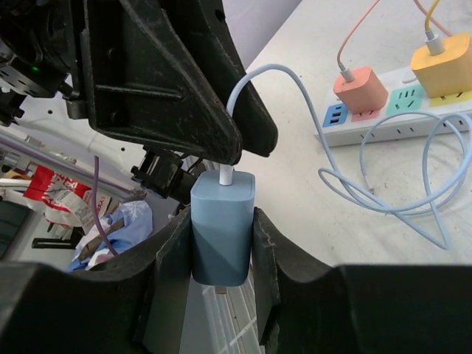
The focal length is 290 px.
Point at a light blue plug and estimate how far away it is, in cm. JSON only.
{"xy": [222, 208], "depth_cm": 11.9}
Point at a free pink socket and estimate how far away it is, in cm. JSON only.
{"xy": [359, 117], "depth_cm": 33.5}
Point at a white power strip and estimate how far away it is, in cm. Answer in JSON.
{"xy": [344, 128], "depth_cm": 34.4}
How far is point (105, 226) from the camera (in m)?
0.880
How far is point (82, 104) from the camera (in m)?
0.148
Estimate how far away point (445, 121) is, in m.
0.264
